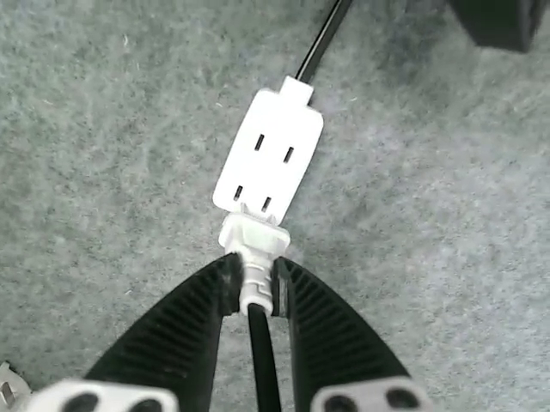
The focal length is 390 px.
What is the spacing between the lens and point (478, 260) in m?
0.194

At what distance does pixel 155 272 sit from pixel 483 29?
0.570ft

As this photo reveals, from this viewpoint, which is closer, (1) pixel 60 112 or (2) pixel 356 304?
(1) pixel 60 112

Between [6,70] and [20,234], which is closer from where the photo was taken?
[6,70]

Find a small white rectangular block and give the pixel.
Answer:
(268, 159)

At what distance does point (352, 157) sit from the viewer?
0.552 ft

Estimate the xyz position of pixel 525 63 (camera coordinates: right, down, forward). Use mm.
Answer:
(94, -55, 150)

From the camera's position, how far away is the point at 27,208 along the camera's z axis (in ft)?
0.587

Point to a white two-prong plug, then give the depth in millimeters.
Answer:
[254, 239], 142 millimeters

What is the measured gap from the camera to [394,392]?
7.5cm

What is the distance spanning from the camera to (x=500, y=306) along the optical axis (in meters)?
0.209

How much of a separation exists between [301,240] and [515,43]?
12.8 cm

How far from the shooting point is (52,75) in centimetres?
15.2

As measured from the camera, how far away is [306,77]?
0.151m

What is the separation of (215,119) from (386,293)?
124 mm

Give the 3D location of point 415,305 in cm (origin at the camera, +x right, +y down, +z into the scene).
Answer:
(7.1, 5.3, 20.9)

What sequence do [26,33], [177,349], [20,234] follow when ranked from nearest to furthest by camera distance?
[177,349] → [26,33] → [20,234]

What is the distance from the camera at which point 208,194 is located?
0.176 metres

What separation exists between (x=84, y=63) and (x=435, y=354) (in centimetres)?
23.1
